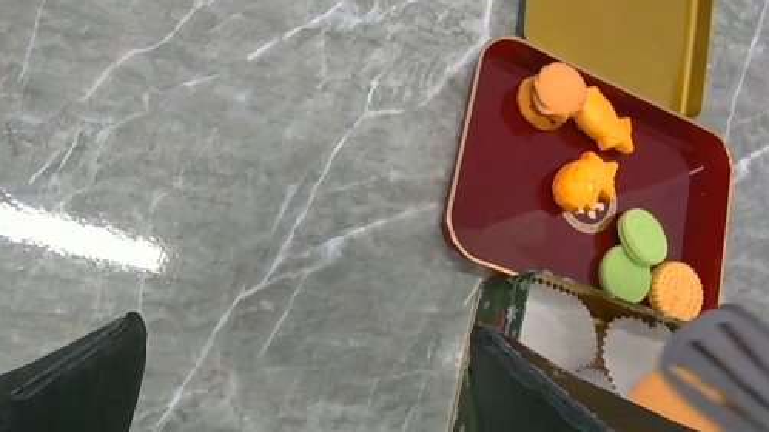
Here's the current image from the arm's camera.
1. For someone facing the lens head-on, which arm, right or left, could reach the orange fish-shaped cookie seen at 586,181 without crossing their body?
left
2. Would swinging the camera right bring the green round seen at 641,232 closer to the middle of the image?
yes
3. If a horizontal line swept up the image from its bottom edge, which would it touch first, the orange sandwich cookie seen at 552,96 or the orange fish-shaped cookie seen at 586,181?
the orange fish-shaped cookie
4. If this photo were placed immediately to the right of another photo, would the green round be closer to the join than to this photo's outer edge?
no
5. Where should a text box go to avoid covering the orange sandwich cookie seen at 552,96, right or left?
left
